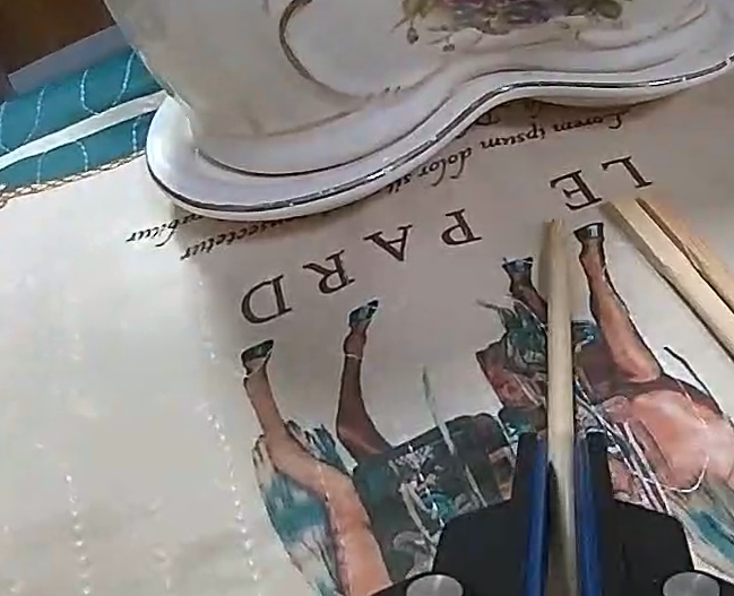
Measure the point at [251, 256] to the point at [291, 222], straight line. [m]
0.015 meters.
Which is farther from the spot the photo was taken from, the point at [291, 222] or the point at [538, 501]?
The point at [291, 222].
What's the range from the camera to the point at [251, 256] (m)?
0.185 meters.
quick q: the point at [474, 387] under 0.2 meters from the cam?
Yes.
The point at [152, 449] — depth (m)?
0.151 meters.
